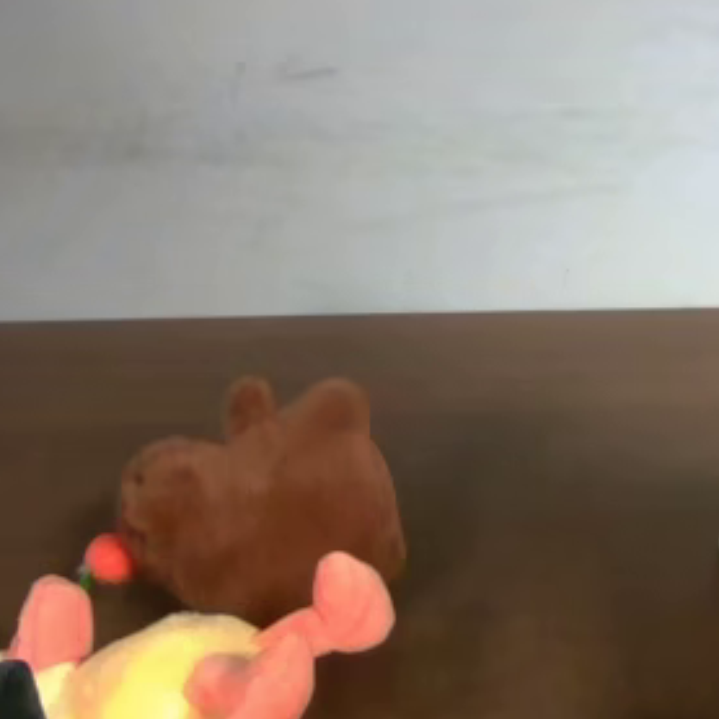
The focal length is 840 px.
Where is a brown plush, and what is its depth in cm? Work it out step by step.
Pixel: (249, 505)
Endpoints: (125, 549), (380, 455)
Size in pixels = sqrt((380 - 125)^2 + (549 - 455)^2) = 272 px
Real size ≈ 11.2 cm
Distance = focal length * real size / size in pixels = 840 * 11.2 / 272 = 34.6 cm
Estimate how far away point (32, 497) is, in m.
0.42
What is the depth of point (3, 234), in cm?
57.0
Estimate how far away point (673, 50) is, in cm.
55.7
